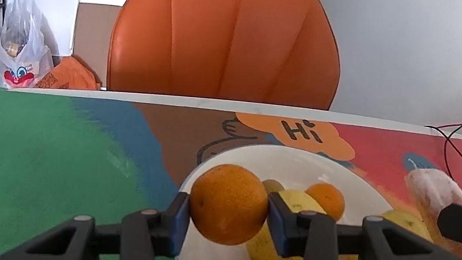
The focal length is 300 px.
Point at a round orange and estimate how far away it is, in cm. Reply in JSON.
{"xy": [227, 196], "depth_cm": 12.9}
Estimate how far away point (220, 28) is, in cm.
60.3
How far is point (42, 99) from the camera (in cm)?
30.6
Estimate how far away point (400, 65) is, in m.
1.09
